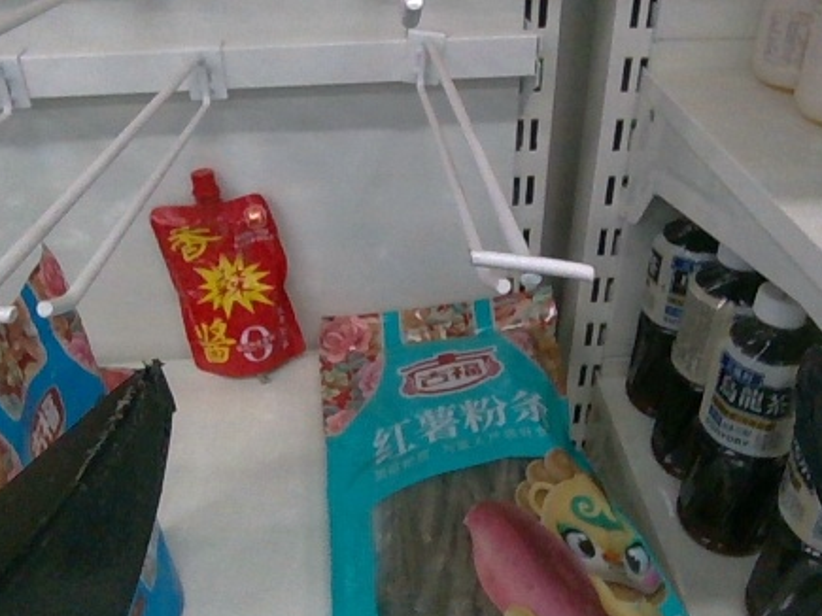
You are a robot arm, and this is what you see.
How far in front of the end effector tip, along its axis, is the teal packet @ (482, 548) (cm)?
20.5 centimetres from the fingertips.
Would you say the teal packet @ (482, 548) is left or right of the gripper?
It's right for the teal packet @ (482, 548).
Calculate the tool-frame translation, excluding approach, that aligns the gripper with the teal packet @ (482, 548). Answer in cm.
You'd move 3.3 centimetres to the right and 30.6 centimetres down.
